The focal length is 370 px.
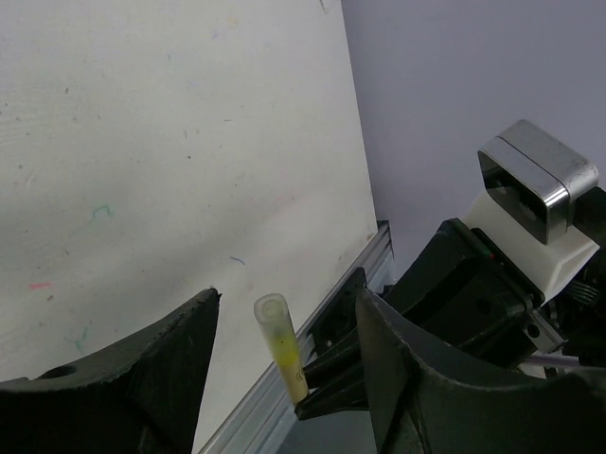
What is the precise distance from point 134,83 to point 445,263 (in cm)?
26.1

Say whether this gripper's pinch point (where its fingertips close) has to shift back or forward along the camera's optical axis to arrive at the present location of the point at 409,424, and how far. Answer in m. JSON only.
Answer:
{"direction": "back", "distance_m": 0.072}

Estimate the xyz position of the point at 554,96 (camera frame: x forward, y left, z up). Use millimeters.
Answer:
(618, -415, 227)

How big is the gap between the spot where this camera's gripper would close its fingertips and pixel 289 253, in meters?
0.325

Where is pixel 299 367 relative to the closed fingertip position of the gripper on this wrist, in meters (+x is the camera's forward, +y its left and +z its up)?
(0.025, -0.004, -0.040)

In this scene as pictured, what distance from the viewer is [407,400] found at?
77 millimetres

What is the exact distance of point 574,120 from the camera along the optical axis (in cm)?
61.9

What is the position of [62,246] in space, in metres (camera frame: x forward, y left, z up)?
(0.233, 0.158, -0.010)

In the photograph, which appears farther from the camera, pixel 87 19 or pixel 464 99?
pixel 464 99

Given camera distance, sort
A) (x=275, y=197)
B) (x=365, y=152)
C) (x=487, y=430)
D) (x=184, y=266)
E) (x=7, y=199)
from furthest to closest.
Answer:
1. (x=365, y=152)
2. (x=275, y=197)
3. (x=184, y=266)
4. (x=7, y=199)
5. (x=487, y=430)

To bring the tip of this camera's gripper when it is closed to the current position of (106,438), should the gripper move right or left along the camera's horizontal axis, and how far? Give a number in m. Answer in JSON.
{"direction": "left", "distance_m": 0.027}

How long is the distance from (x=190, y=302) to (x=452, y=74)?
697 millimetres

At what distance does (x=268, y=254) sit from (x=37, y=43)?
27.9cm

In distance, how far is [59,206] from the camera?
0.232 metres

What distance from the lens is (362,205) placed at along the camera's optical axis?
0.713m

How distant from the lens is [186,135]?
328 millimetres

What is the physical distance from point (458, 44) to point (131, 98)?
1.939 feet

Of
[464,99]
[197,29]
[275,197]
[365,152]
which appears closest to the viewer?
[197,29]

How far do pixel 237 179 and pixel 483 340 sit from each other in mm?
286

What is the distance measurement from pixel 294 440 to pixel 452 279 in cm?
37.5

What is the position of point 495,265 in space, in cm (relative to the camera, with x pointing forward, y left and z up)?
(17.7, -9.0, -1.7)

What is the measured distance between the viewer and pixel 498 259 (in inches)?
7.26

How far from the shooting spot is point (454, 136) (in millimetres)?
706

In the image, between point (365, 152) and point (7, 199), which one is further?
point (365, 152)

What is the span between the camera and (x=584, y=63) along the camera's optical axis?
58.7 centimetres

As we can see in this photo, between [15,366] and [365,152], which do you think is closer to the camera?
[15,366]

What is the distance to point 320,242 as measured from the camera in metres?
0.552
